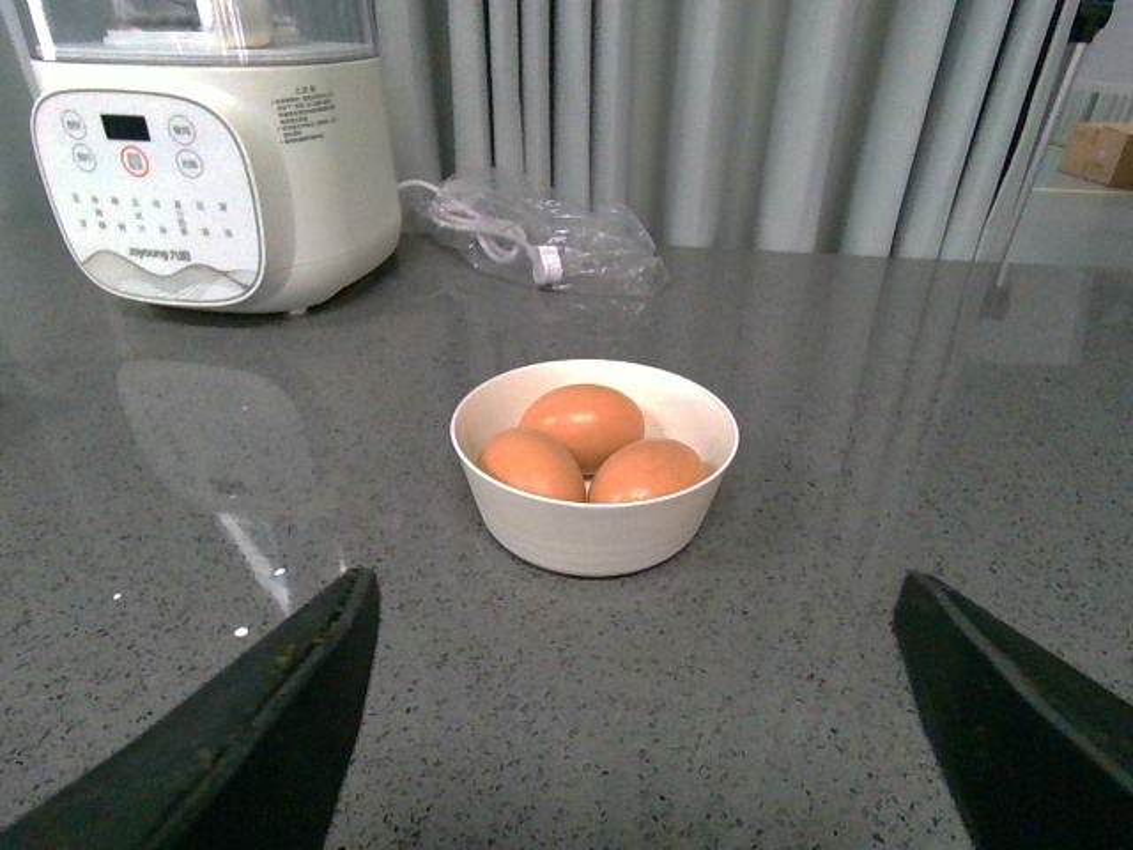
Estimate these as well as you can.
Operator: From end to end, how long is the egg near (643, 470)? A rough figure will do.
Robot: Around 4 centimetres
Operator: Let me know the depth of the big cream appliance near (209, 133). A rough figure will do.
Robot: Around 41 centimetres
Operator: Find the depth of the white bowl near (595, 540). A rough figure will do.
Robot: Around 25 centimetres
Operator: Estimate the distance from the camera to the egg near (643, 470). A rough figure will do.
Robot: Around 27 centimetres
